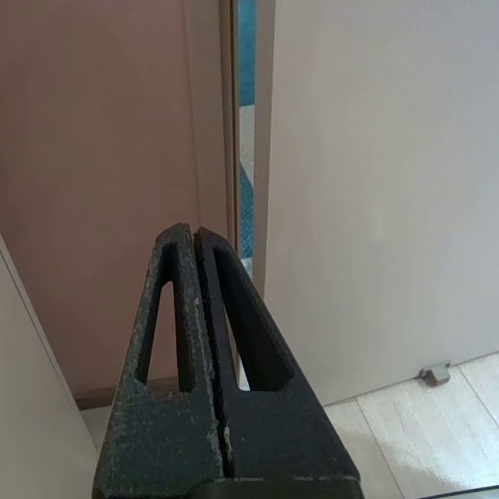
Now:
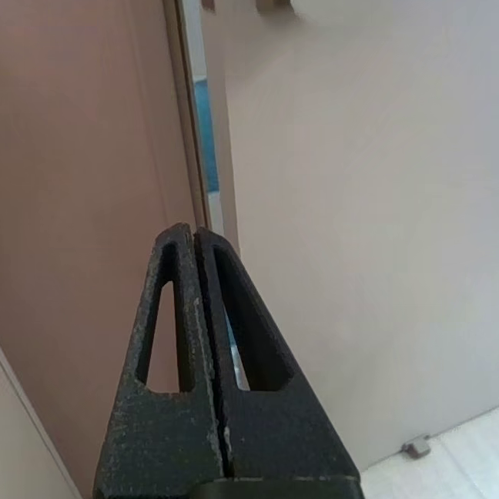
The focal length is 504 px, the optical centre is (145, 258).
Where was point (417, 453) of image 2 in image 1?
[435, 380]
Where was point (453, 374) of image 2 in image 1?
[491, 295]
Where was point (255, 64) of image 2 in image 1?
out of view
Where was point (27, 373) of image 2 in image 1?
[16, 240]
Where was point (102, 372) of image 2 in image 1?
[101, 251]
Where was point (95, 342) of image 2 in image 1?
[95, 213]
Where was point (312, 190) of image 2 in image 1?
[373, 13]
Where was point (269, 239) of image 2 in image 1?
[312, 76]
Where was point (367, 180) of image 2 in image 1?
[444, 10]
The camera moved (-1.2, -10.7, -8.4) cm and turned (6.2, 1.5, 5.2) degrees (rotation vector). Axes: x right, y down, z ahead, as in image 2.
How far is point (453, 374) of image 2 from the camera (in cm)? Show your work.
In image 1: (491, 295)
Lens distortion: small
With the camera's turn undone = (491, 295) rotated by (-6.2, -1.5, -5.2) degrees = (480, 318)
Parallax in y = 318 - 374 = -56 px
Pixels from centre = 318 - 258 = 60 px
Depth = (focal length × move down - pixels from centre × move ahead) / parallax = (504 × (-10.7) - 60 × (-8.4)) / (-56) = (-5392.8 - (-504)) / (-56) = -4888.8 / (-56) = 87.3 cm
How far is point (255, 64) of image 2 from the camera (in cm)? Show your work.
In image 1: out of view, so can't triangulate
Estimated depth ≈ 44.4 cm
